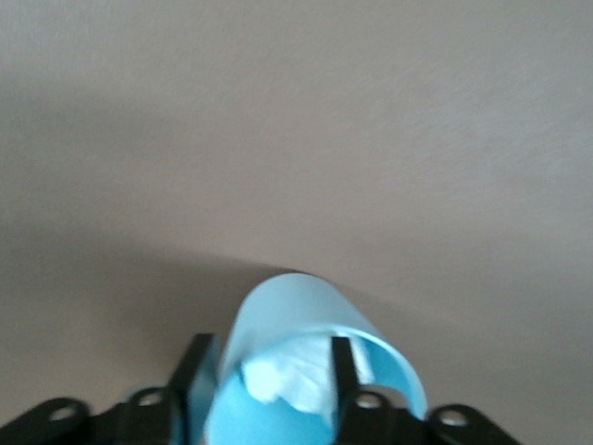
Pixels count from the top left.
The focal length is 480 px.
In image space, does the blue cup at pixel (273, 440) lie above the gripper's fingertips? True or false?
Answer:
False.
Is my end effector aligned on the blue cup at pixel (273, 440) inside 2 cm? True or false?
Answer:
False.
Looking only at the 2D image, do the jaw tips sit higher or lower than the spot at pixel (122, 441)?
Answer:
In the 2D image, the jaw tips appear higher than the spot at pixel (122, 441).
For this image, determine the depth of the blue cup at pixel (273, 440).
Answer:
It's 18.4 cm away.
